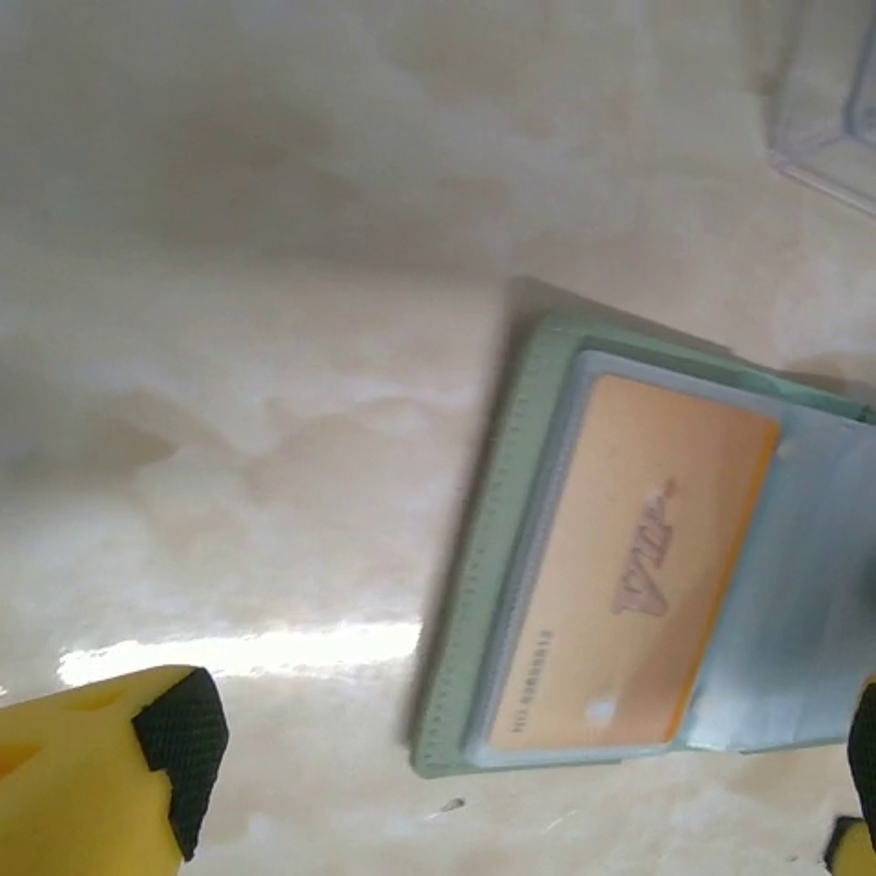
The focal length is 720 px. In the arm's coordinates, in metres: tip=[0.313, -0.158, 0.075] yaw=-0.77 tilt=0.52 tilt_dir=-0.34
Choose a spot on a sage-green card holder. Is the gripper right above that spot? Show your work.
Sage-green card holder: at (502, 548)
Going straight down, the gripper lands at: (394, 547)
Gap right in the picture ≈ 0.021 m
Gap up in the picture ≈ -0.002 m
Picture right, in the arm's axes = (cos(yaw), sin(yaw)) = (cos(-0.77), sin(-0.77)) = (0.718, -0.696)
Picture up, in the arm's axes = (-sin(yaw), cos(yaw)) = (0.696, 0.718)
Move = gap right × picture right + gap up × picture up = 0.021 × (0.718, -0.696) + (-0.002) × (0.696, 0.718) = (0.014, -0.016) m
Target = tip + move = (0.313, -0.158) + (0.014, -0.016) = (0.327, -0.174) m
Distance to move = √(0.014² + (-0.016)²) = 0.021 m
Lined up (within 0.02 m)? 0.021 ≥ 0.02, so no
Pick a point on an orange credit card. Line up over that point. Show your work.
Orange credit card: at (661, 559)
Going straight down, the gripper lands at: (394, 547)
Gap right in the picture ≈ 0.058 m
Gap up in the picture ≈ -0.009 m
Picture right, in the arm's axes = (cos(yaw), sin(yaw)) = (cos(-0.77), sin(-0.77)) = (0.718, -0.696)
Picture up, in the arm's axes = (-sin(yaw), cos(yaw)) = (0.696, 0.718)
Move = gap right × picture right + gap up × picture up = 0.058 × (0.718, -0.696) + (-0.009) × (0.696, 0.718) = (0.035, -0.047) m
Target = tip + move = (0.313, -0.158) + (0.035, -0.047) = (0.348, -0.205) m
Distance to move = √(0.035² + (-0.047)²) = 0.059 m
Lined up before moving (within 0.02 m)? 0.059 ≥ 0.02, so no
